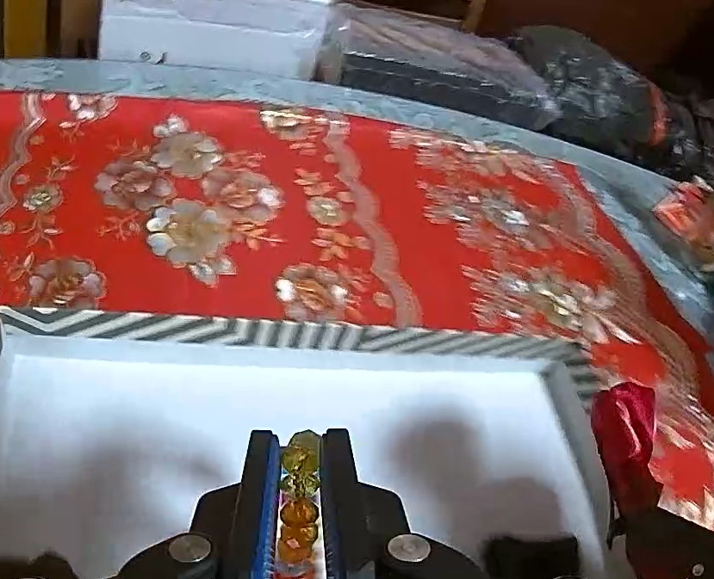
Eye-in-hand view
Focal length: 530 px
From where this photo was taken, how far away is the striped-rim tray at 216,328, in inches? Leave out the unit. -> 9.4
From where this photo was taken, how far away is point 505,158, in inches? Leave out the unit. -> 21.2
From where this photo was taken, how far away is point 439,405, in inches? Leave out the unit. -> 11.3
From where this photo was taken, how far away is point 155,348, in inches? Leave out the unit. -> 9.3
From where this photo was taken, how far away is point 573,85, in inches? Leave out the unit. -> 29.4
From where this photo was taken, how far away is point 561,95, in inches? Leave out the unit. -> 29.4
